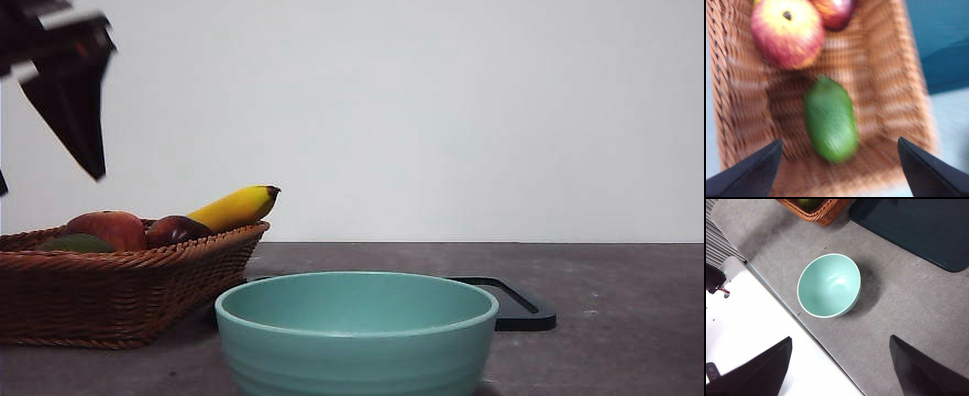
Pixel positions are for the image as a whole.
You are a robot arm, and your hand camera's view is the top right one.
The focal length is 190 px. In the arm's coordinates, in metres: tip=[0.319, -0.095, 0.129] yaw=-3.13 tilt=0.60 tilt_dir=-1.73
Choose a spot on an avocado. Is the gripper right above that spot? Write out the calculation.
Avocado: at (829, 121)
Spot straight below the gripper: (835, 143)
Gap right in the image ≈ -0.006 m
Gap up in the image ≈ 0.020 m
Image right, in the arm's axes = (cos(yaw), sin(yaw)) = (cos(-3.13), sin(-3.13)) = (-1.000, -0.012)
Image up, in the arm's axes = (-sin(yaw), cos(yaw)) = (0.012, -1.000)
Move = gap right × image right + gap up × image up = -0.006 × (-1.000, -0.012) + 0.020 × (0.012, -1.000) = (0.006, -0.020) m
Target = tip + move = (0.319, -0.095) + (0.006, -0.020) = (0.325, -0.115) m
Length of the move = √(0.006² + (-0.020)²) = 0.021 m
Lined up (within 0.02 m)? 0.021 ≥ 0.02, so no
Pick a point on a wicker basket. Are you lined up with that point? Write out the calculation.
Wicker basket: at (722, 102)
Spot straight below the gripper: (835, 143)
Gap right in the image ≈ -0.097 m
Gap up in the image ≈ 0.035 m
Image right, in the arm's axes = (cos(yaw), sin(yaw)) = (cos(-3.13), sin(-3.13)) = (-1.000, -0.012)
Image up, in the arm's axes = (-sin(yaw), cos(yaw)) = (0.012, -1.000)
Move = gap right × image right + gap up × image up = -0.097 × (-1.000, -0.012) + 0.035 × (0.012, -1.000) = (0.097, -0.034) m
Target = tip + move = (0.319, -0.095) + (0.097, -0.034) = (0.416, -0.129) m
Length of the move = √(0.097² + (-0.034)²) = 0.103 m
Lined up (within 0.02 m)? 0.103 ≥ 0.02, so no
